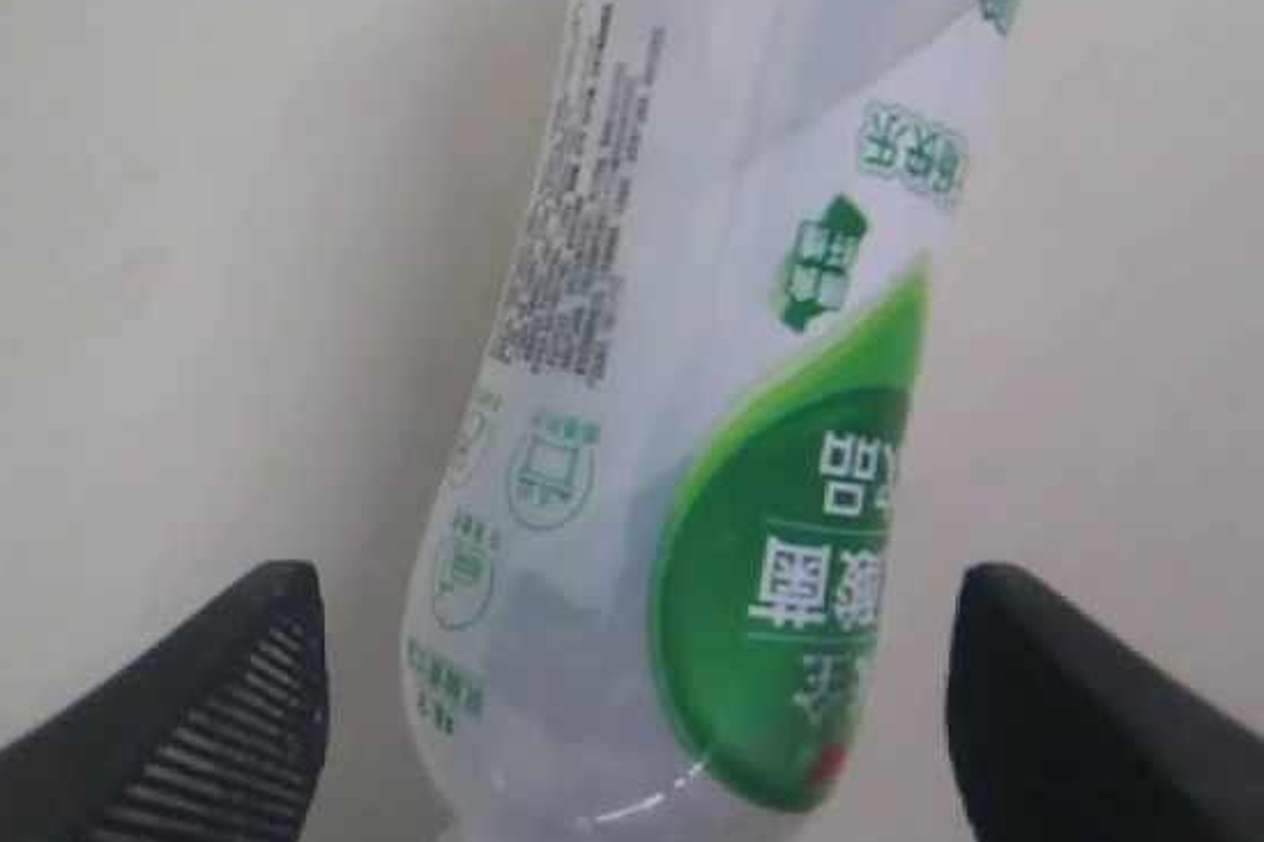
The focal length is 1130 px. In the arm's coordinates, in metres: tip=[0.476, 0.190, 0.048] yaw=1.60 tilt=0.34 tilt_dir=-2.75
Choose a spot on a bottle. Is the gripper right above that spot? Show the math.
Bottle: pixel (707, 401)
Going straight down, the gripper lands at: (653, 631)
Offset right in the image: about 0.006 m
Offset up in the image: about 0.025 m
Image right, in the arm's axes = (cos(yaw), sin(yaw)) = (cos(1.60), sin(1.60)) = (-0.029, 1.000)
Image up, in the arm's axes = (-sin(yaw), cos(yaw)) = (-1.000, -0.029)
Move = offset right * image right + offset up * image up = 0.006 * (-0.029, 1.000) + 0.025 * (-1.000, -0.029) = (-0.025, 0.005) m
New position = tip + move = (0.476, 0.190) + (-0.025, 0.005) = (0.451, 0.195) m
Length of the move = sqrt((-0.025)^2 + 0.005^2) = 0.025 m
Lined up (within 0.02 m)? 0.025 >= 0.02, so no
